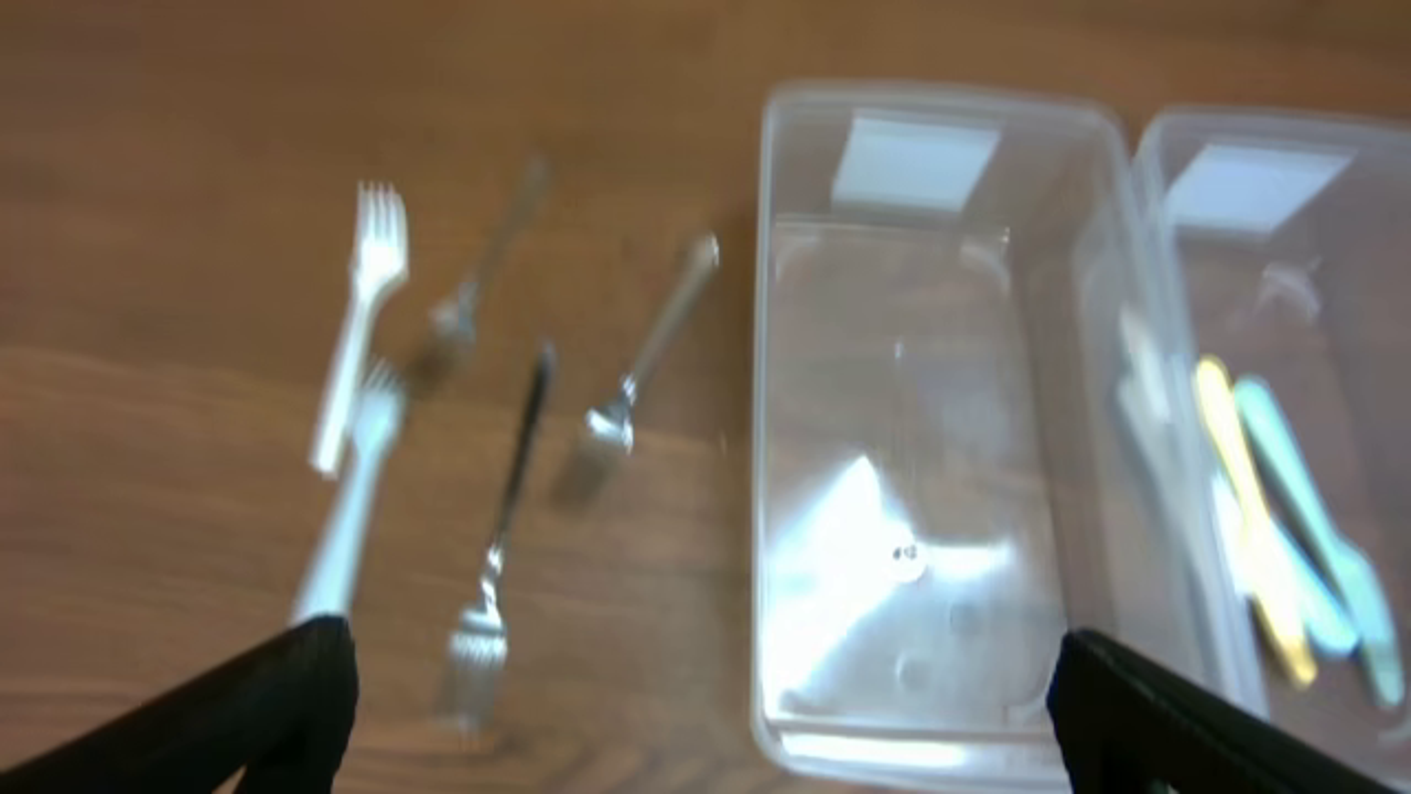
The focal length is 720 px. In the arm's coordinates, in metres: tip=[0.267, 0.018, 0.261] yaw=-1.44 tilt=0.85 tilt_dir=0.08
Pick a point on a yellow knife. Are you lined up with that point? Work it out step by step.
Yellow knife: at (1271, 572)
Where the gripper would land if it went straight down: (674, 682)
Offset right in the image ≈ 0.306 m
Offset up in the image ≈ 0.052 m
Image right, in the arm's axes = (cos(yaw), sin(yaw)) = (cos(-1.44), sin(-1.44)) = (0.130, -0.991)
Image up, in the arm's axes = (-sin(yaw), cos(yaw)) = (0.991, 0.130)
Move = offset right × image right + offset up × image up = 0.306 × (0.130, -0.991) + 0.052 × (0.991, 0.130) = (0.091, -0.296) m
Goal = tip + move = (0.267, 0.018) + (0.091, -0.296) = (0.358, -0.278) m
Distance to move = √(0.091² + (-0.296)²) = 0.310 m
Lined up (within 0.02 m)? 0.310 ≥ 0.02, so no
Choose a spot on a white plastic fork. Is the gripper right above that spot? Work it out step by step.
White plastic fork: at (380, 254)
Where the gripper would land if it went straight down: (674, 682)
Offset right in the image ≈ -0.184 m
Offset up in the image ≈ 0.238 m
Image right, in the arm's axes = (cos(yaw), sin(yaw)) = (cos(-1.44), sin(-1.44)) = (0.130, -0.991)
Image up, in the arm's axes = (-sin(yaw), cos(yaw)) = (0.991, 0.130)
Move = offset right × image right + offset up × image up = -0.184 × (0.130, -0.991) + 0.238 × (0.991, 0.130) = (0.212, 0.213) m
Goal = tip + move = (0.267, 0.018) + (0.212, 0.213) = (0.479, 0.231) m
Distance to move = √(0.212² + 0.213²) = 0.301 m
Lined up (within 0.02 m)? 0.301 ≥ 0.02, so no
